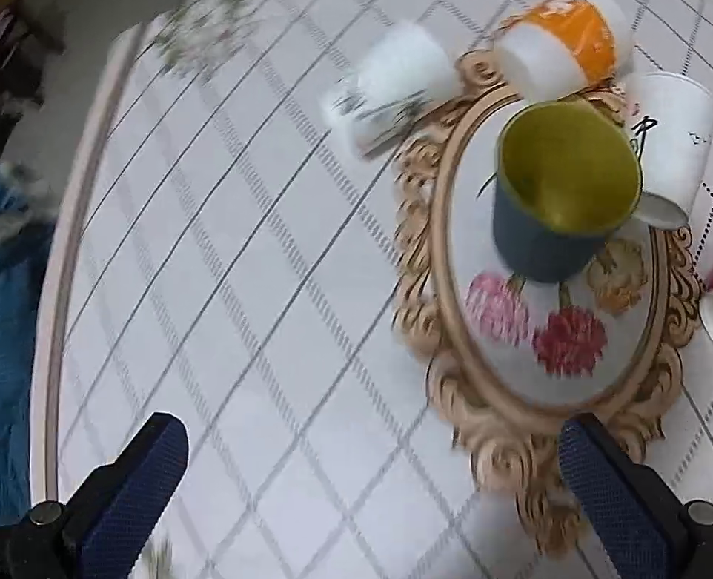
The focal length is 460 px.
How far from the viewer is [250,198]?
0.342 metres

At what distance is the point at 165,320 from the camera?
0.334m

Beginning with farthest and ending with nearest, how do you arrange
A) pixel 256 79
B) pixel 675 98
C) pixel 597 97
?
pixel 256 79
pixel 597 97
pixel 675 98

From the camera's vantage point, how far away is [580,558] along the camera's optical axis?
0.226 meters

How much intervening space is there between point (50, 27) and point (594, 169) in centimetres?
298.1

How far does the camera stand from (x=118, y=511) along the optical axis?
0.074 m

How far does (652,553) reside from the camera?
0.201 ft

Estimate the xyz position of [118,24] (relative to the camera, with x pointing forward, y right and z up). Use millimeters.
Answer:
(1672, -1145, 1250)

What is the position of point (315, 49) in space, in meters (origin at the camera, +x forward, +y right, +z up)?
(0.369, -0.039, 0.217)

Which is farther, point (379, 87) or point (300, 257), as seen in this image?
point (300, 257)

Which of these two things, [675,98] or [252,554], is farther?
[252,554]

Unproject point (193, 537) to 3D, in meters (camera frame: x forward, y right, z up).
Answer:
(0.286, -0.122, -0.183)

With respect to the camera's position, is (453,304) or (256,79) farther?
(256,79)

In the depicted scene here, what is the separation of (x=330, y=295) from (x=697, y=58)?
15.28 inches

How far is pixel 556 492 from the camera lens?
0.795ft

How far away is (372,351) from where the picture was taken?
0.958 ft

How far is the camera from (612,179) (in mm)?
195

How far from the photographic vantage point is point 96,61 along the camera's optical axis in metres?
1.625

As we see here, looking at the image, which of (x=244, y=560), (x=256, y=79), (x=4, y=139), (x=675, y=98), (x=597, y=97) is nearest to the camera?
(x=675, y=98)

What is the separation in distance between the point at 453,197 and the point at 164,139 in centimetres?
27.1

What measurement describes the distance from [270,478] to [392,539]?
0.091 metres

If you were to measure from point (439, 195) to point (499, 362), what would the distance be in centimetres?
12.1

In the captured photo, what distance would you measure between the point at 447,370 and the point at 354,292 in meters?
0.080
